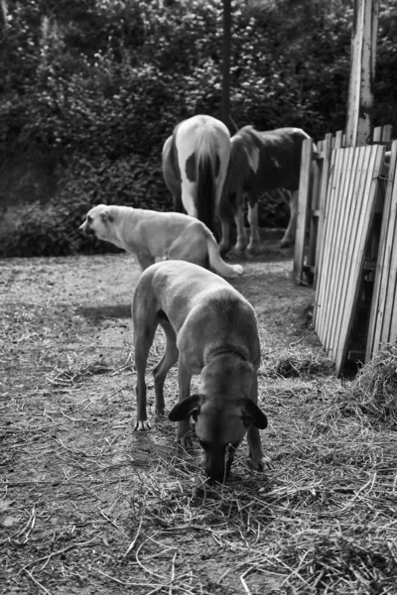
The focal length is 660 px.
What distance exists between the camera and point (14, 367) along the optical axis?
6312mm

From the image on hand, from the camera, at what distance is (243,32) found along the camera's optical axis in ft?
58.6

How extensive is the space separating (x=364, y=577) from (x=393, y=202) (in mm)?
2976

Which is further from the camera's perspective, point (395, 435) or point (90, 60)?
point (90, 60)

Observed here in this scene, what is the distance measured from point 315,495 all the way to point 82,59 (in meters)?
16.7

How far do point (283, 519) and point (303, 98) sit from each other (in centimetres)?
1522

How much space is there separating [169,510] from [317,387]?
2.20m

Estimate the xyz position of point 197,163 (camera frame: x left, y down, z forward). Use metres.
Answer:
(0.02, -2.02, 9.98)

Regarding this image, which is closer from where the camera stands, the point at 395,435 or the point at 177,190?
the point at 395,435

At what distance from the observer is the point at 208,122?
10.3m

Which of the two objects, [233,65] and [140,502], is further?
[233,65]

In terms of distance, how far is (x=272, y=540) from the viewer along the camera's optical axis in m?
3.23

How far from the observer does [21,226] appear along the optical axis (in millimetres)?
14094

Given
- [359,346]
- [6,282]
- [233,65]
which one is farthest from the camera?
[233,65]

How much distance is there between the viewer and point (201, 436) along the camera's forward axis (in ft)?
11.8

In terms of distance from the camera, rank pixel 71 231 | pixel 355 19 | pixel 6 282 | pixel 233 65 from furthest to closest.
pixel 233 65
pixel 71 231
pixel 6 282
pixel 355 19

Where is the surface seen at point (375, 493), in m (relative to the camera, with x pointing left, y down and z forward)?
(-0.97, 1.08, 3.65)

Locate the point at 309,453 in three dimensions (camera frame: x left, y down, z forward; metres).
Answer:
(-0.70, 0.99, 4.20)

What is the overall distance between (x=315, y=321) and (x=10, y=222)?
30.0ft

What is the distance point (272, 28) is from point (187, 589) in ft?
57.9

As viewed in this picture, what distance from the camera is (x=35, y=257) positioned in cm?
1364

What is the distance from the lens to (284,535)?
3266mm

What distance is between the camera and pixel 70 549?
320cm
